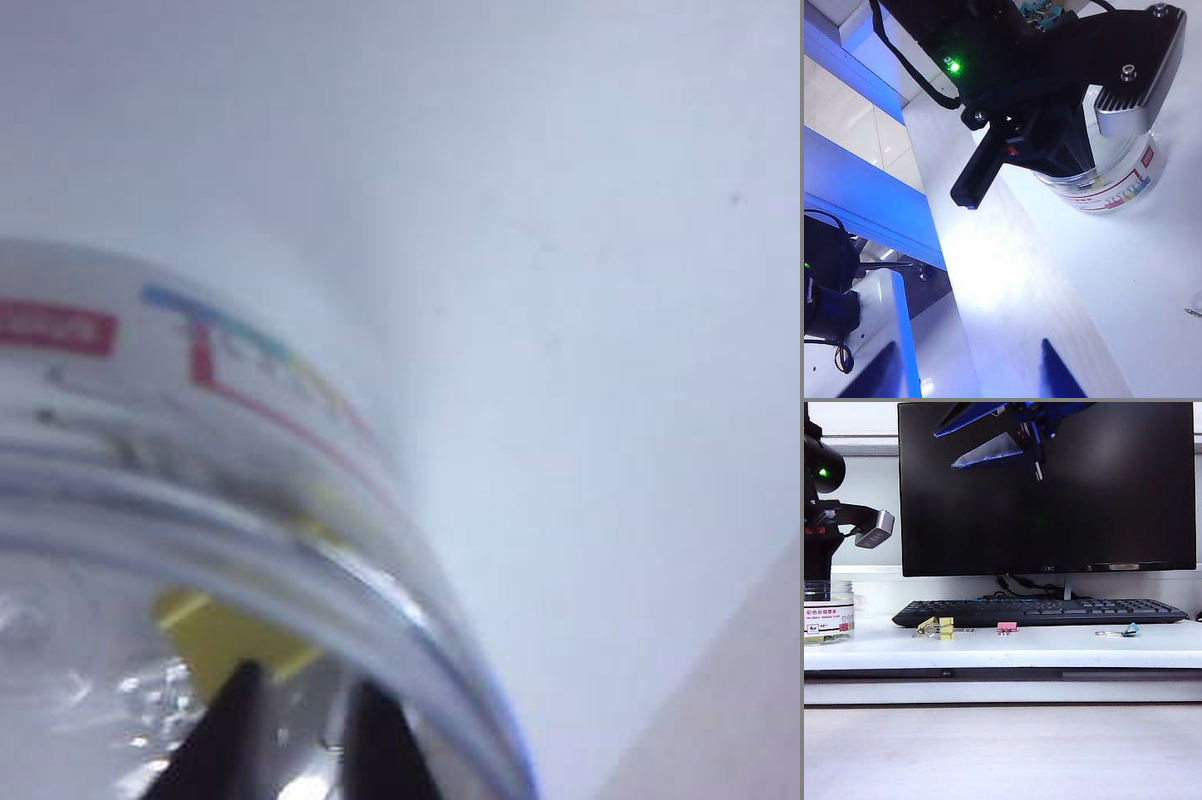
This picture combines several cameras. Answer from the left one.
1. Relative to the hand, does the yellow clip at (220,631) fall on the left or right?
Left.
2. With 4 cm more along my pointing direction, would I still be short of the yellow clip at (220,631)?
No.
